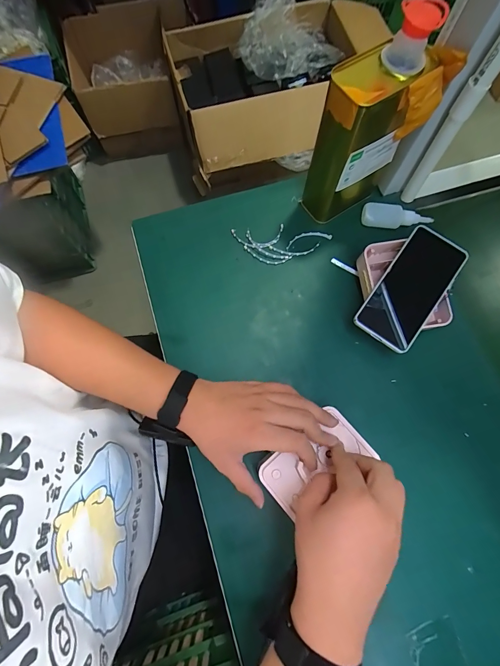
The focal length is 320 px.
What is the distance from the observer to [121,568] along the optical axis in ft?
1.172

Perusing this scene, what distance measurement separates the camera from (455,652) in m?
0.365

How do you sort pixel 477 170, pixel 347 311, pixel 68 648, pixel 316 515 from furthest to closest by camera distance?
1. pixel 477 170
2. pixel 347 311
3. pixel 316 515
4. pixel 68 648

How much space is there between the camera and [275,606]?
1.023 ft

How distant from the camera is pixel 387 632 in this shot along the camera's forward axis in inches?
14.61

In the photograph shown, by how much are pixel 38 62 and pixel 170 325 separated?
3.235 feet

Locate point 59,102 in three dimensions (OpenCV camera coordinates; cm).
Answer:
(-51.3, -62.0, 86.7)

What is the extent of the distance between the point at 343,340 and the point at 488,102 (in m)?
1.743

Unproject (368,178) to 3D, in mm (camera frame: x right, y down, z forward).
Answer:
(185, -241, 504)

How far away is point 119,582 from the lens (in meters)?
0.350

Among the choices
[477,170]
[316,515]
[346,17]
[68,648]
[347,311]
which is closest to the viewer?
[68,648]

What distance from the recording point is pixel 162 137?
1.355 metres

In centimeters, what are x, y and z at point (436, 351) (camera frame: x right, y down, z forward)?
(27.9, 2.7, 48.1)

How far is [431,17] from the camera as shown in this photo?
305mm

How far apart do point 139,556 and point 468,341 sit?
54.1cm

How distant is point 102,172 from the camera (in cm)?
142.6

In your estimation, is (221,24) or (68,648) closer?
(68,648)

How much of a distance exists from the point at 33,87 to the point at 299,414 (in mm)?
1106

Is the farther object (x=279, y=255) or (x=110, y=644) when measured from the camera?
(x=279, y=255)

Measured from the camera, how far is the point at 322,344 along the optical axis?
47.0 centimetres

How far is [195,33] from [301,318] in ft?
4.153

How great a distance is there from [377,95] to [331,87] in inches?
1.90

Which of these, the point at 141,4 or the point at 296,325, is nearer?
the point at 296,325
